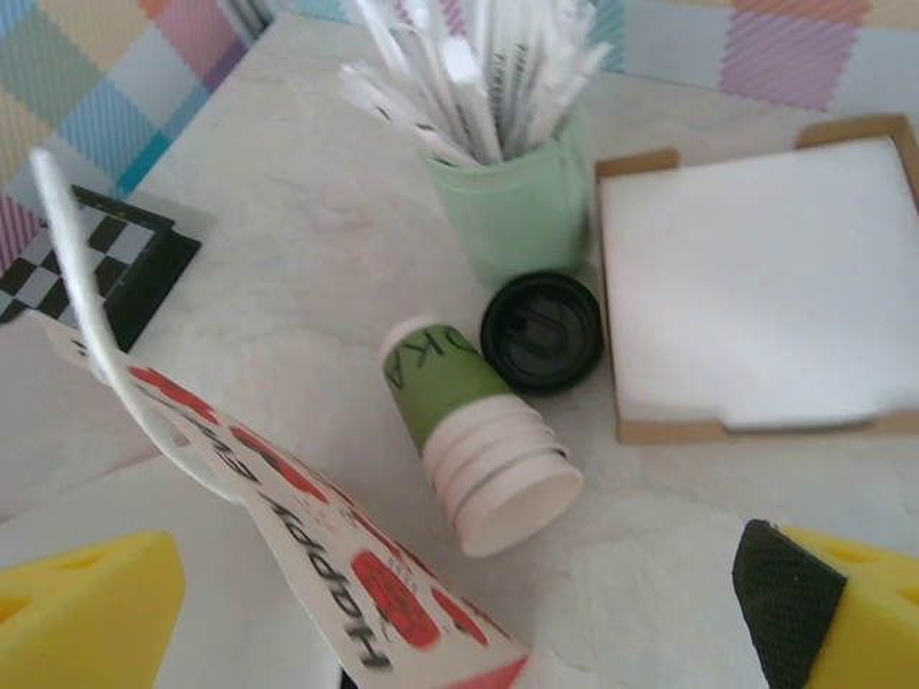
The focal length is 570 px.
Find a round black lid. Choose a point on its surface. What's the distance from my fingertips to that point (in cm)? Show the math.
Where the fingertips would meet: at (461, 559), depth ≈ 9.3 cm
Round black lid: at (542, 330), depth ≈ 42.4 cm
Forward = object depth − fingertip depth = 42.4 − 9.3 = 33.1 cm
Right of the fingertips ≈ 6.6 cm
Down from the fingertips ≈ -4.7 cm
Distance = √(forward² + right² + down²) = √(33.1² + 6.6² + (-4.7)²) = 34.1 cm
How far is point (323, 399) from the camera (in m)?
0.47
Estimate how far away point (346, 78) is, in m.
0.30
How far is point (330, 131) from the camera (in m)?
0.61
